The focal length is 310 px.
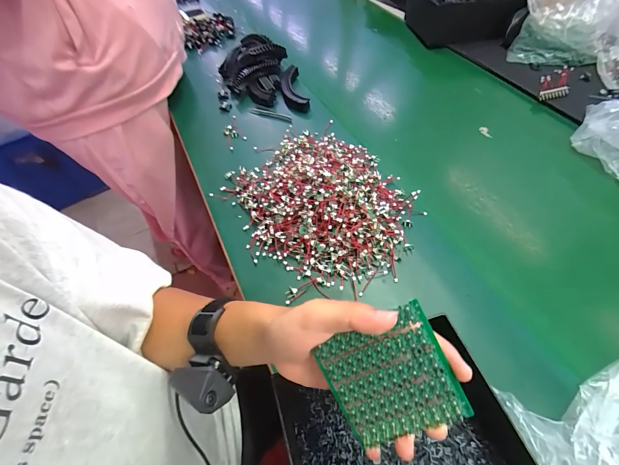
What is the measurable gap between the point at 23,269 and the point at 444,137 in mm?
1094

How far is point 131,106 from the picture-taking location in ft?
1.947

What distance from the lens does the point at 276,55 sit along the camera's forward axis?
0.698 meters

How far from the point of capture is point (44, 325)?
0.213 metres

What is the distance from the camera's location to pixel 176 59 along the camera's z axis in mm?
657

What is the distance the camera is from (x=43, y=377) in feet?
0.659

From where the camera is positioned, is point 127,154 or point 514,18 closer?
point 127,154

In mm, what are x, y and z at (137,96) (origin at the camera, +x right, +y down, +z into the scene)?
(-329, -259, 588)

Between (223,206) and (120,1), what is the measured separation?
374 millimetres

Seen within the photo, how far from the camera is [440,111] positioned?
3.179 ft

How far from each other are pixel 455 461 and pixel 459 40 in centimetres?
93.1

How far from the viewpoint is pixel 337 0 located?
3.747 feet

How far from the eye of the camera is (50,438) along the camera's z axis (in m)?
0.201

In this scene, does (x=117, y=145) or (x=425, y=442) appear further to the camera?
(x=117, y=145)

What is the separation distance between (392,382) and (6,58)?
0.713 m

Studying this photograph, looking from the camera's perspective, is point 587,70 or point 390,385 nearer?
point 390,385

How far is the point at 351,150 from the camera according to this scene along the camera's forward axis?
1.831 feet

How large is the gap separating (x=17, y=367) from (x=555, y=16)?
107.3 centimetres

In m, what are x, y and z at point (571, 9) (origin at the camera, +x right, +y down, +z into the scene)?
(0.592, -0.504, 0.697)

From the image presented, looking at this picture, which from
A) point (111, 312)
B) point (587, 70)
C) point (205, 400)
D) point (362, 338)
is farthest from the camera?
point (587, 70)

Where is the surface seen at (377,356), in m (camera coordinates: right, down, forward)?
(0.048, 0.086, 0.216)

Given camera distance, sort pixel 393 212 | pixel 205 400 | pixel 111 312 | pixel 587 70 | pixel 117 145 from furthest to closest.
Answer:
pixel 587 70
pixel 117 145
pixel 393 212
pixel 111 312
pixel 205 400

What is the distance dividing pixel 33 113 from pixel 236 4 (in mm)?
1604
